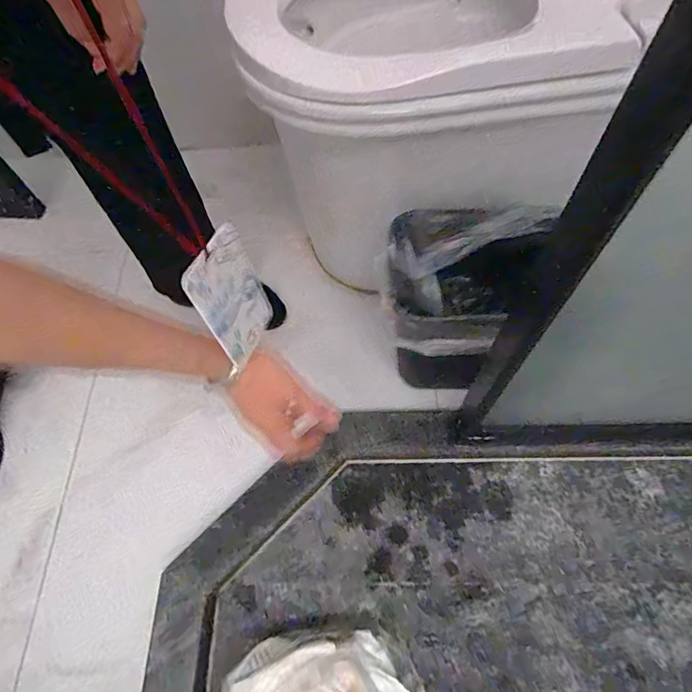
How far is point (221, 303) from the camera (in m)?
0.344
